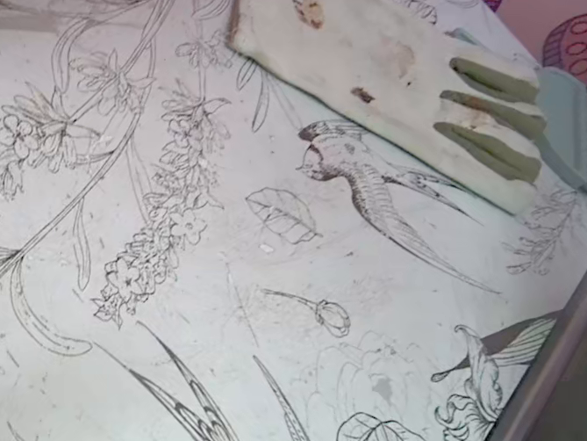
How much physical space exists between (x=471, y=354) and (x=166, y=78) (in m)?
0.232

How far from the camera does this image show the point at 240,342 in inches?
11.77

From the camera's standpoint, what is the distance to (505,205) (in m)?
0.495

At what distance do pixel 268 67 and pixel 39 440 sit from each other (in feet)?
0.905

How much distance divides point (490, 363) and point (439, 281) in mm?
52

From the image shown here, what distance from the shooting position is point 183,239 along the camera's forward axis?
1.006 feet

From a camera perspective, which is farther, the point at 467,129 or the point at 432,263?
the point at 467,129

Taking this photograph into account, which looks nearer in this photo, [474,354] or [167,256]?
[167,256]

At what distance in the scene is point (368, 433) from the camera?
0.323 meters

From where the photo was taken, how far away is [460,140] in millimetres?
492

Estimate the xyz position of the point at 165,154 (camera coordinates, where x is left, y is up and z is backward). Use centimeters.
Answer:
(6.9, 3.5, -32.8)

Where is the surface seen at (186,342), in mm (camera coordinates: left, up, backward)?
(49, -53, -278)

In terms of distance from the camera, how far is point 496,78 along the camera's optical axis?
1.819ft

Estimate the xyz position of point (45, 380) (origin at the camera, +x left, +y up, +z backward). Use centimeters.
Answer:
(9.8, -6.0, -22.2)

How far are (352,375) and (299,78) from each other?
18.6 centimetres

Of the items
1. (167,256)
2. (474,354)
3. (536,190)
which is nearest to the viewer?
(167,256)

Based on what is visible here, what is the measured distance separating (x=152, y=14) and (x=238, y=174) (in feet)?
0.366

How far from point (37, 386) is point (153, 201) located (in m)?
0.117

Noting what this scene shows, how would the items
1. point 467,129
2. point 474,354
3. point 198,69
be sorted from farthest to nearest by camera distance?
point 467,129, point 474,354, point 198,69

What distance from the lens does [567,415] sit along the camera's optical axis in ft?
1.357

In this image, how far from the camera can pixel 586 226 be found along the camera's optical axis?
0.557 metres

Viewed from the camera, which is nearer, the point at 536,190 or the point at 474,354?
the point at 474,354

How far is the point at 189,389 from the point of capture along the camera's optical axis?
0.266 metres
